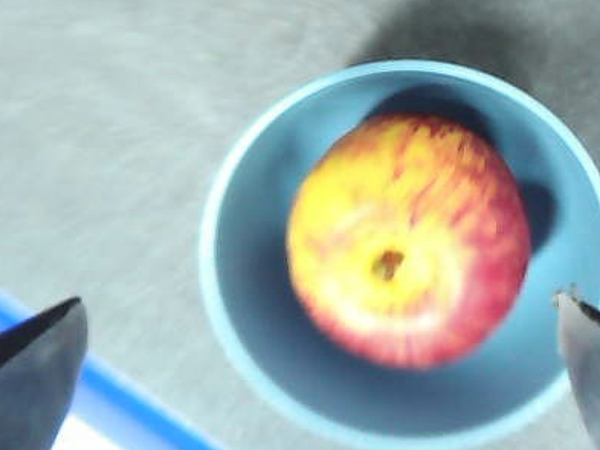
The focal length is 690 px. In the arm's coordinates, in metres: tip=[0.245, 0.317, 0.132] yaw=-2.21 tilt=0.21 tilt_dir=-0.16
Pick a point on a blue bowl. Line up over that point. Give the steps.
Blue bowl: pixel (240, 287)
Spot straight below the gripper: (352, 235)
Gap right in the image ≈ -0.037 m
Gap up in the image ≈ -0.025 m
Image right, in the arm's axes = (cos(yaw), sin(yaw)) = (cos(-2.21), sin(-2.21)) = (-0.597, -0.803)
Image up, in the arm's axes = (-sin(yaw), cos(yaw)) = (0.803, -0.597)
Move = gap right · image right + gap up · image up = -0.037 · (-0.597, -0.803) + (-0.025) · (0.803, -0.597) = (0.002, 0.045) m
New position = tip + move = (0.245, 0.317) + (0.002, 0.045) = (0.247, 0.362) m
Length of the move = √(0.002² + 0.045²) = 0.045 m
Lined up before the move (within 0.02 m)? 0.045 ≥ 0.02, so no
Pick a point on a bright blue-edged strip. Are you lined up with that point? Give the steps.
Bright blue-edged strip: pixel (153, 426)
Spot straight below the gripper: (352, 235)
Gap right in the image ≈ -0.086 m
Gap up in the image ≈ -0.107 m
Image right, in the arm's axes = (cos(yaw), sin(yaw)) = (cos(-2.21), sin(-2.21)) = (-0.597, -0.803)
Image up, in the arm's axes = (-sin(yaw), cos(yaw)) = (0.803, -0.597)
Move = gap right · image right + gap up · image up = -0.086 · (-0.597, -0.803) + (-0.107) · (0.803, -0.597) = (-0.035, 0.133) m
New position = tip + move = (0.245, 0.317) + (-0.035, 0.133) = (0.210, 0.450) m
Length of the move = √((-0.035)² + 0.133²) = 0.138 m
Lined up (within 0.02 m)? 0.138 ≥ 0.02, so no
